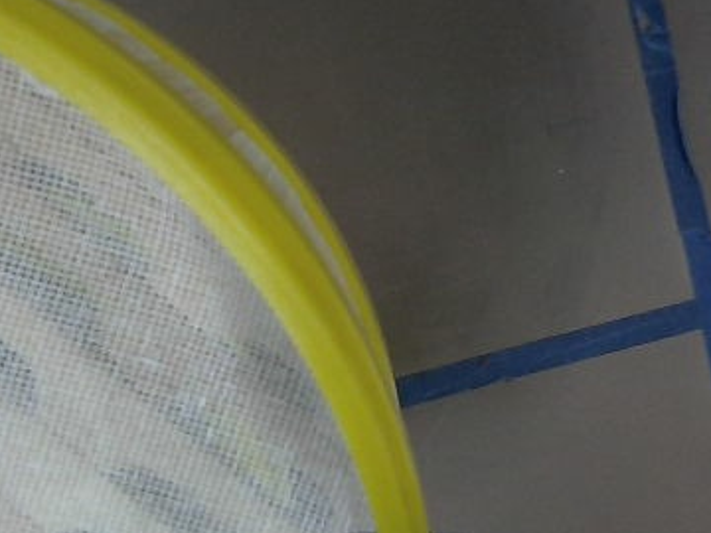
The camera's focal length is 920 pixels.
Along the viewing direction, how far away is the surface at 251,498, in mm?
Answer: 162 millimeters or so.
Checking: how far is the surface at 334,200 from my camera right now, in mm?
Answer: The surface at 334,200 sits about 280 millimeters away.
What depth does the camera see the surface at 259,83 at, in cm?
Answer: It's roughly 27.3 centimeters from the lens.
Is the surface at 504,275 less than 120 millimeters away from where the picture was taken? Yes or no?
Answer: no
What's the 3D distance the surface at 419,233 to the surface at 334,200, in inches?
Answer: About 1.1 inches, straight-line.
